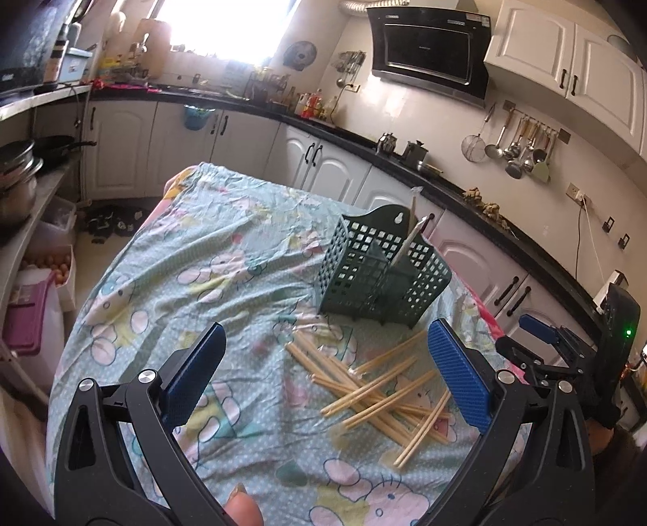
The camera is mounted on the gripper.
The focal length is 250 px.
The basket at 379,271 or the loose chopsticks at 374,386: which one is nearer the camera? the loose chopsticks
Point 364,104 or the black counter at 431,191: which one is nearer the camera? the black counter at 431,191
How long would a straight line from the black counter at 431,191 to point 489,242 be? 28.5cm
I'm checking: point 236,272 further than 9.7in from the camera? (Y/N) Y
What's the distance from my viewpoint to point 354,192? 113.7cm
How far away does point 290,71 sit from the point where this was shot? 169.4cm
